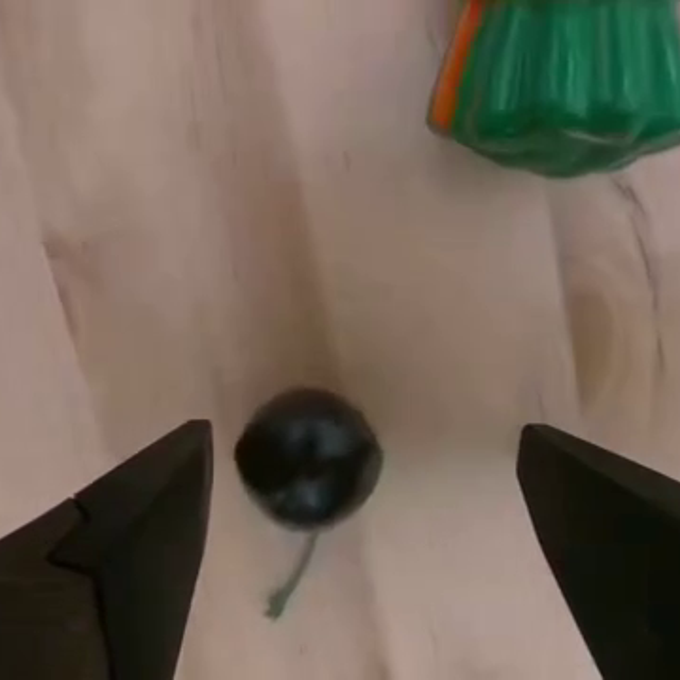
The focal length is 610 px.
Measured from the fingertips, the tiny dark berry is 10 mm away.
